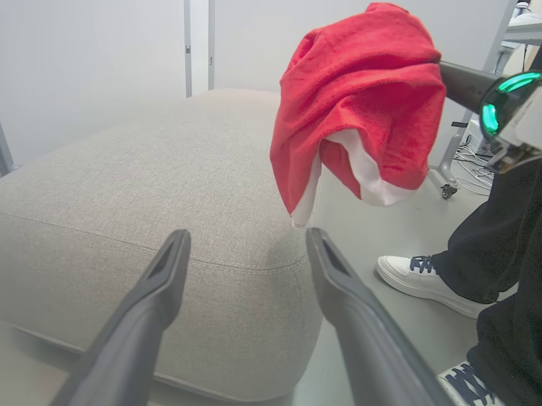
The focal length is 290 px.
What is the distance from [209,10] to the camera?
1217 millimetres

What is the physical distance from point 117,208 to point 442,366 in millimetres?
684

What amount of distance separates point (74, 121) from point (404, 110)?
3.168ft

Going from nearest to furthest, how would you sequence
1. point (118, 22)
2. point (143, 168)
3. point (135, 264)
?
1. point (135, 264)
2. point (143, 168)
3. point (118, 22)

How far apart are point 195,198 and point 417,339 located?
59.0 cm

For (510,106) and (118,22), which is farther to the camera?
(118,22)

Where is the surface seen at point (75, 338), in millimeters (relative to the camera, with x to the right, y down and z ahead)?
(-293, 204, 416)

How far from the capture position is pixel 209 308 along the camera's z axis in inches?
12.94

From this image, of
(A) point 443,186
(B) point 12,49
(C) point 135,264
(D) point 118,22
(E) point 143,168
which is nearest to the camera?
(C) point 135,264

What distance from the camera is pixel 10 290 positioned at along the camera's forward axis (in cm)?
39.2

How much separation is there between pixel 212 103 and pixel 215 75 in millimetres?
615

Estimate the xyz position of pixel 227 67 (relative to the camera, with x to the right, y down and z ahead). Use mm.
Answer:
(-197, -620, 1295)

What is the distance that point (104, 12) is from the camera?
0.853 metres

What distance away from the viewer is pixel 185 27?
136.5 centimetres

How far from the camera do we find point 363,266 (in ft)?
2.769

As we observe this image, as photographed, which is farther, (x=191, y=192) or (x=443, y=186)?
(x=443, y=186)

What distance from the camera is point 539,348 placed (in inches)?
17.13

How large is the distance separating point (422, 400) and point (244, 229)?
0.312 meters

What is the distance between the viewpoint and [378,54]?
17.6cm

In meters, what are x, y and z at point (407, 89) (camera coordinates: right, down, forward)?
(0.082, -0.068, 0.177)

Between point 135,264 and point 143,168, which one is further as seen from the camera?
point 143,168

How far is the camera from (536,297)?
0.415m

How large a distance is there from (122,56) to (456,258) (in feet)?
3.908
